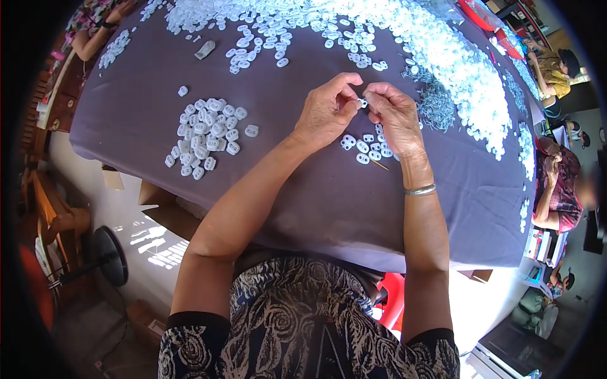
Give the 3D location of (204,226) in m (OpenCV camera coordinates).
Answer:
(-0.155, 0.048, 0.243)

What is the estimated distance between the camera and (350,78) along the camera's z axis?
0.24m

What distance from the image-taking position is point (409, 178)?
28.3 centimetres

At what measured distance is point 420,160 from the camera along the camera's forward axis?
0.847 ft

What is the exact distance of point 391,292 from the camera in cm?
39.5

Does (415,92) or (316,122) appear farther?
(415,92)

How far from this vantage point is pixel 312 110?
0.24 m

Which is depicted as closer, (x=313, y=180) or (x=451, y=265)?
(x=313, y=180)

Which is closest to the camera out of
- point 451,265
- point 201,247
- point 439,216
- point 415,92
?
point 201,247

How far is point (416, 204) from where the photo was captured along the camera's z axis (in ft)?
0.91

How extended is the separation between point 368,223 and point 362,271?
158mm

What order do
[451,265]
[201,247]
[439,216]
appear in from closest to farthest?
[201,247]
[439,216]
[451,265]

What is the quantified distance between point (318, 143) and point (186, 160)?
0.725 ft

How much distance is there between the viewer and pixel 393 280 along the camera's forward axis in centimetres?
41.0

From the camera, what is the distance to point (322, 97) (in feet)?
0.75

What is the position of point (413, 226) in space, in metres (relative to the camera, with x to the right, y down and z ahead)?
(0.163, 0.054, 0.284)

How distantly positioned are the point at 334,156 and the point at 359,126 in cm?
7.0

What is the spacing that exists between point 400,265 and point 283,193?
295mm

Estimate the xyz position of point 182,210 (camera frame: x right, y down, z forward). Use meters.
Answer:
(-0.560, 0.074, 0.696)

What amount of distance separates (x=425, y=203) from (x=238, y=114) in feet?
1.09

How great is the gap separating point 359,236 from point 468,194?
289 mm

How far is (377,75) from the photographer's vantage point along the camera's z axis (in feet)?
1.01
